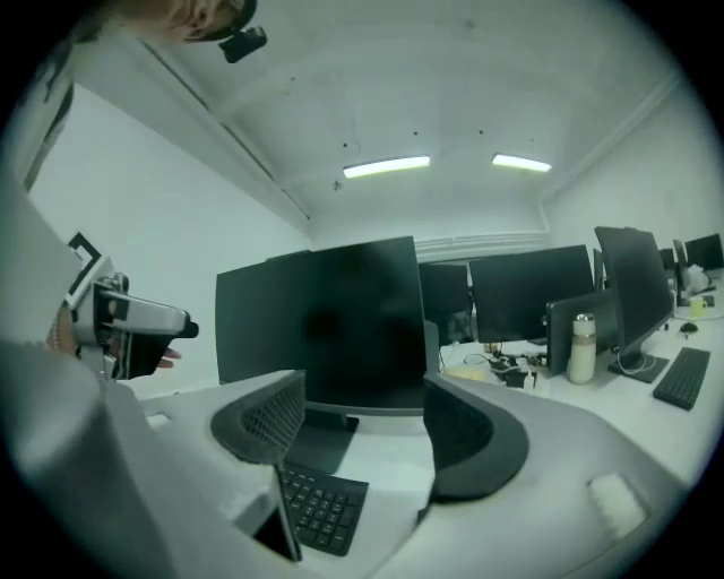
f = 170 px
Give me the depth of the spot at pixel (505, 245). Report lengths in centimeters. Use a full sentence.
From the viewpoint of this photo, the spot at pixel (505, 245) is 283.8 cm away.

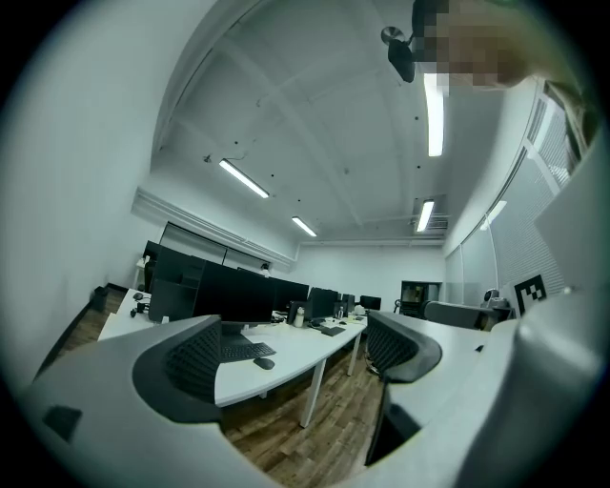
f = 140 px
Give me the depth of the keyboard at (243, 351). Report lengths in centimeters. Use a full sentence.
From the viewpoint of this photo, the keyboard at (243, 351) is 61.4 cm away.

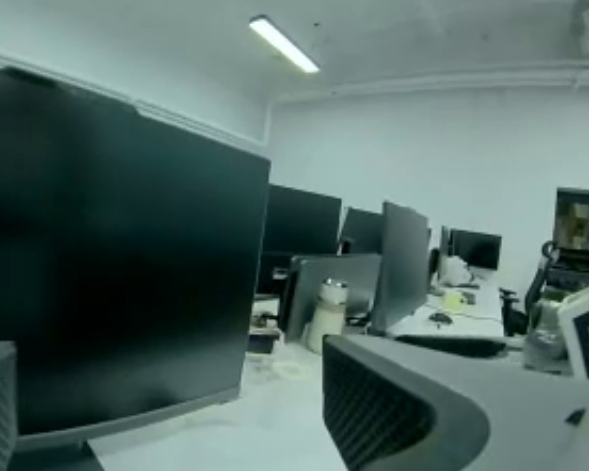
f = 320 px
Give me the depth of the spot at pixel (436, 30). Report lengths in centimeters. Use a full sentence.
From the viewpoint of this photo, the spot at pixel (436, 30) is 345.4 cm away.

